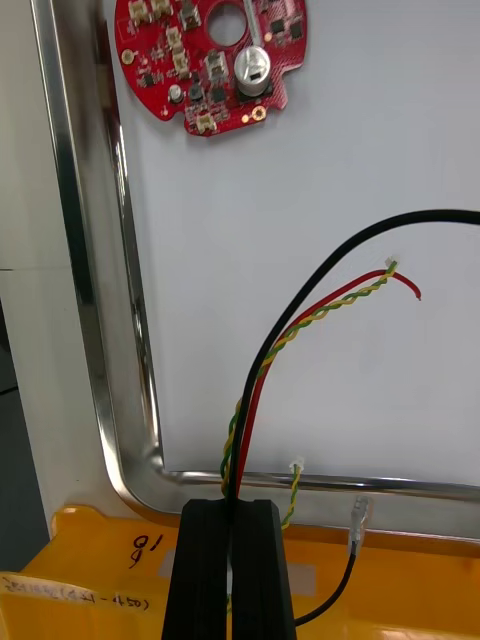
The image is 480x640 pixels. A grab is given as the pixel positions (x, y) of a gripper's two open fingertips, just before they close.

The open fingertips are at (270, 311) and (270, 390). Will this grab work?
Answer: Yes

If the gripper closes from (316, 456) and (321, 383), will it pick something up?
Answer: No

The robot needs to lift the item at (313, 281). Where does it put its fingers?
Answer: [[251, 318], [296, 364]]

